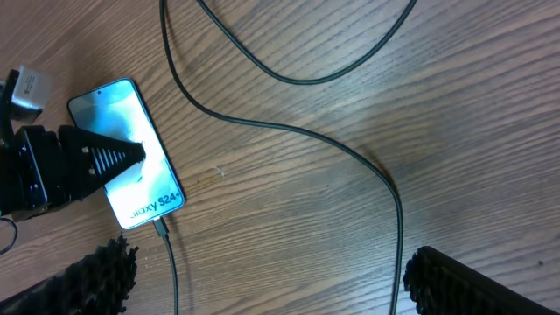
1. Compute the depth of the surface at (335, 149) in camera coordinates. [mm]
The depth of the surface at (335, 149) is 266 millimeters.
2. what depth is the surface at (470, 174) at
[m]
In camera coordinates, the surface at (470, 174) has a depth of 0.235 meters.
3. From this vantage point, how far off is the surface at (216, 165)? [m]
The surface at (216, 165) lies at roughly 0.309 meters from the camera.
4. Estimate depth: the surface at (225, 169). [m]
In this image, the depth of the surface at (225, 169) is roughly 0.307 meters.
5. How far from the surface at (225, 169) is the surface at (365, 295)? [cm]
Going straight from the surface at (365, 295) to the surface at (225, 169) covers 19.3 centimeters.
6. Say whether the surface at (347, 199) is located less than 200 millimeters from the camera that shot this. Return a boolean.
False
